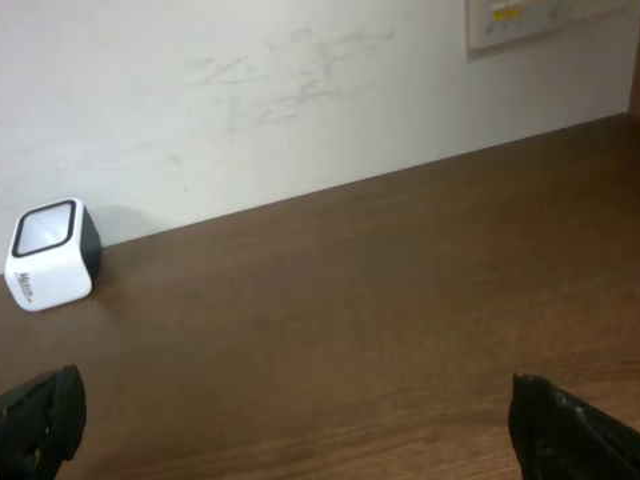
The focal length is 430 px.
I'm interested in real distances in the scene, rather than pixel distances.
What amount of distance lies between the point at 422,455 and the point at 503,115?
1.727 feet

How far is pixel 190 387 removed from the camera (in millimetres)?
344

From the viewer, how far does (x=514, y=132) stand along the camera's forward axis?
657mm

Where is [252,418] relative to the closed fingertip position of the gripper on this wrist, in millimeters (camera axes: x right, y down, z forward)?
(-41, 94, 213)

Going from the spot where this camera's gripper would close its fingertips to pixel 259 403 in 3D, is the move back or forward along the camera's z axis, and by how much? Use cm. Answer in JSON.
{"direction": "forward", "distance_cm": 22.4}

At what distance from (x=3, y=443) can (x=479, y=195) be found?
21.02 inches

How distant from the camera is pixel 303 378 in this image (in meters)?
0.333

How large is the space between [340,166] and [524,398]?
55.5 centimetres

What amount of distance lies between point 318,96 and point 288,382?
38.9 centimetres

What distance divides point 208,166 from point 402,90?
0.932 ft

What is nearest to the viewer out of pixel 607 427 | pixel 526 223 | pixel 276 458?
pixel 607 427

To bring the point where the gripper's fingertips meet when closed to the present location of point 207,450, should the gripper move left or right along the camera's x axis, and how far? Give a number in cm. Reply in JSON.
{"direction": "left", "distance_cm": 7.0}

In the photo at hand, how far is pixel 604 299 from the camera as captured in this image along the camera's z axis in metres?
0.351

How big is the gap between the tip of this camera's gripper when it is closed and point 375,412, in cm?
22.2

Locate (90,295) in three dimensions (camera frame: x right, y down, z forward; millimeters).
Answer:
(-279, 67, 502)

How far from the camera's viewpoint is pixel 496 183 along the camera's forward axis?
0.553m

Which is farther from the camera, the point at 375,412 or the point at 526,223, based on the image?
the point at 526,223

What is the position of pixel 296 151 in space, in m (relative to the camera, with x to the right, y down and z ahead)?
(-0.034, -0.124, 0.606)

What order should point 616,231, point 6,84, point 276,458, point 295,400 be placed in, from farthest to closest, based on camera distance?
point 6,84
point 616,231
point 295,400
point 276,458

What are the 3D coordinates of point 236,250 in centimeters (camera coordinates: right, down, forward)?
(-10.4, 1.2, 53.2)

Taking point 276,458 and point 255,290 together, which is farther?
point 255,290

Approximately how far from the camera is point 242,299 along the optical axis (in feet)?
1.436

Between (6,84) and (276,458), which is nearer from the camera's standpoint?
(276,458)

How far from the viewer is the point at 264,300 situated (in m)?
0.429

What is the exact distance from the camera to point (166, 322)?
1.401 feet

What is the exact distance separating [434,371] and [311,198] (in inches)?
14.12

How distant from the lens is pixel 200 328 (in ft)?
1.339
